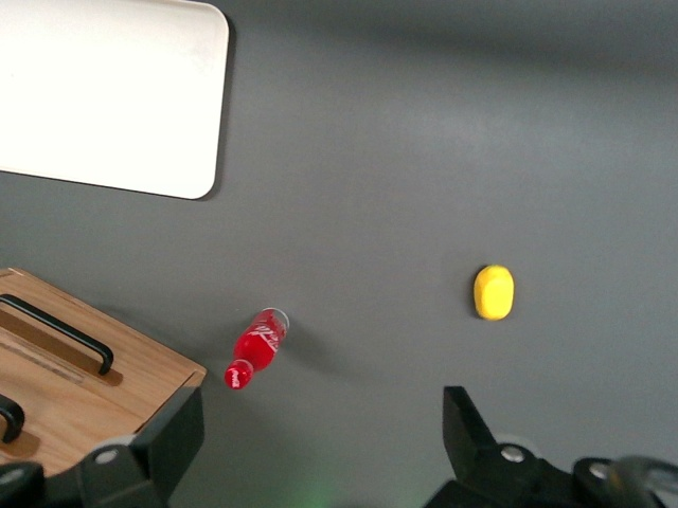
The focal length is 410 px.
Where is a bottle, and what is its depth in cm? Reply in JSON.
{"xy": [255, 349], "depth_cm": 49.8}
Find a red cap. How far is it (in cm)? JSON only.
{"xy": [238, 373], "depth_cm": 44.9}
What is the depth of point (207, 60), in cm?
56.7
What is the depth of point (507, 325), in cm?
62.1
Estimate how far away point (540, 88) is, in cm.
56.4
